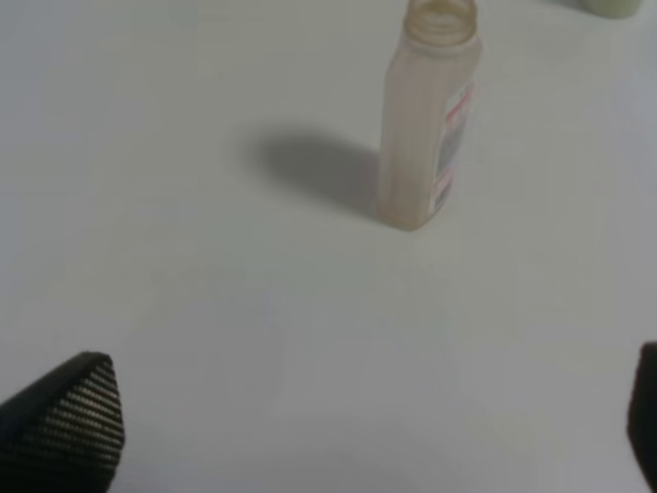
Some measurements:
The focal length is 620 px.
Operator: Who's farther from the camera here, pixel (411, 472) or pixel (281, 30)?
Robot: pixel (281, 30)
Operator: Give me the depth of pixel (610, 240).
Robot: approx. 0.385 m
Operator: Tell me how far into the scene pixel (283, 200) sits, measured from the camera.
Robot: approx. 0.410 m
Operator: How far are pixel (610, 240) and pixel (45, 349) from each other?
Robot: approx. 0.334 m
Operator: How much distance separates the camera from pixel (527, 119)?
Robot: approx. 0.457 m
